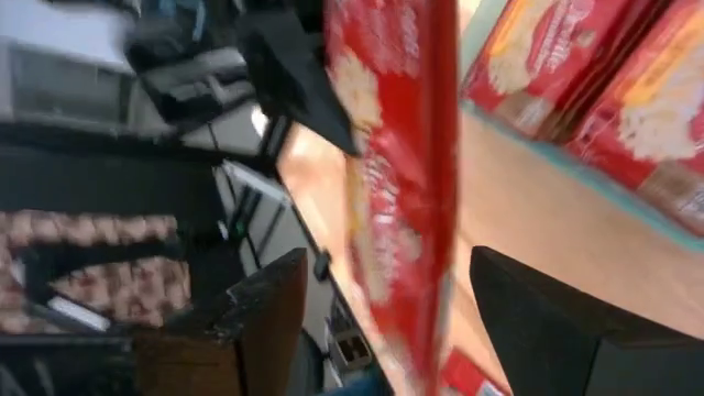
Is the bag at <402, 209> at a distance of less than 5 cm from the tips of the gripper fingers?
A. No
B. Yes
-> B
